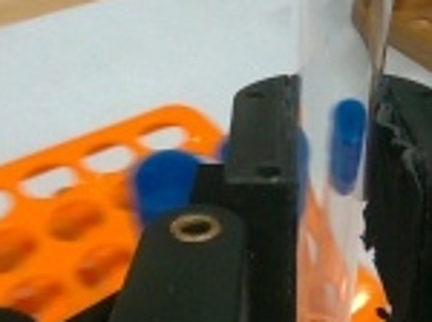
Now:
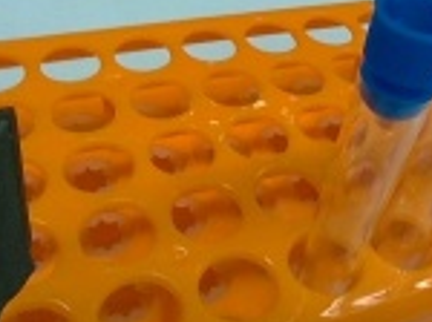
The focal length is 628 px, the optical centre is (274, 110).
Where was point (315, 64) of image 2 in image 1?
[92, 199]
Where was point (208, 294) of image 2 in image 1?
out of view
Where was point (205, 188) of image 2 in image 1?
out of view
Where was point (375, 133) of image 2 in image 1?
out of view
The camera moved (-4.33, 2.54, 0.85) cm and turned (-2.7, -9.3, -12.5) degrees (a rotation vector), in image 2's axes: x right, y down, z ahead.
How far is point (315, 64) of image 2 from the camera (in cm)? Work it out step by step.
Same point in image 1: (92, 199)
Lens distortion: small
Corrected for the turn = (92, 199) rotated by (2.7, 9.3, 12.5) degrees = (187, 138)
Parallax in x = 187 − 315 = -128 px
Pixels from centre = 187 − 274 = -87 px
Depth = (focal length × move right − pixels from centre × move ahead) / parallax = (628 × (-4.33) − (-87) × 0.85) / (-128) = (-2719.24 − (-73.95)) / (-128) = -2645.29 / (-128) = 20.7 cm
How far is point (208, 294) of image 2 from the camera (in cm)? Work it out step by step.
Same point in image 1: out of view, so can't triangulate
Depth by eye ≈ 14.7 cm
